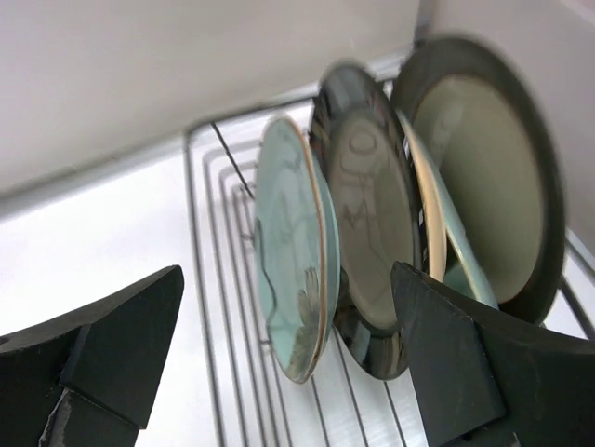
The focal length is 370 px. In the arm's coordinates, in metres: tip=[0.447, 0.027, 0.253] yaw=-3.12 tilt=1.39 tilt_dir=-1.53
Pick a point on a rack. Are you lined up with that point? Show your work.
Rack: pixel (344, 409)
Where the gripper would land, going straight down: (320, 363)
Gap right in the image: about 0.020 m
Gap up in the image: about -0.039 m
Image right, in the arm's axes = (cos(yaw), sin(yaw)) = (cos(-3.12), sin(-3.12)) = (-1.000, -0.022)
Image up, in the arm's axes = (-sin(yaw), cos(yaw)) = (0.022, -1.000)
Move = gap right * image right + gap up * image up = 0.020 * (-1.000, -0.022) + (-0.039) * (0.022, -1.000) = (-0.021, 0.039) m
New position = tip + move = (0.447, 0.027) + (-0.021, 0.039) = (0.426, 0.066) m
Distance to move = sqrt((-0.021)^2 + 0.039^2) = 0.044 m
Lined up (within 0.02 m)? 0.044 >= 0.02, so no
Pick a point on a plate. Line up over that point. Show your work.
Plate: pixel (356, 130)
Where the gripper would land, going straight down: (320, 363)
Gap right in the image: about 0.040 m
Gap up in the image: about 0.123 m
Image right, in the arm's axes = (cos(yaw), sin(yaw)) = (cos(-3.12), sin(-3.12)) = (-1.000, -0.022)
Image up, in the arm's axes = (-sin(yaw), cos(yaw)) = (0.022, -1.000)
Move = gap right * image right + gap up * image up = 0.040 * (-1.000, -0.022) + 0.123 * (0.022, -1.000) = (-0.037, -0.124) m
New position = tip + move = (0.447, 0.027) + (-0.037, -0.124) = (0.410, -0.097) m
Distance to move = sqrt((-0.037)^2 + (-0.124)^2) = 0.129 m
Lined up before the move (within 0.02 m)? 0.129 >= 0.02, so no
